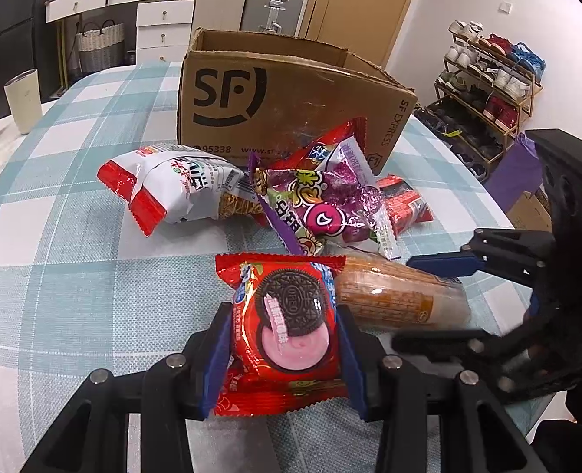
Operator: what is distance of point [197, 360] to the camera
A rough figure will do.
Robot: Roughly 7 cm
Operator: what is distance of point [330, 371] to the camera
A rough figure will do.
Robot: Roughly 10 cm
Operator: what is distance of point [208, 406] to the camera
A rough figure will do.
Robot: Roughly 6 cm
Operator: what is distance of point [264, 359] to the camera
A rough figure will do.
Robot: Roughly 9 cm
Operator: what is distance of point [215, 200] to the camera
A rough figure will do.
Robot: Roughly 17 cm
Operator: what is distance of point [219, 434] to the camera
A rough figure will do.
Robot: Roughly 11 cm
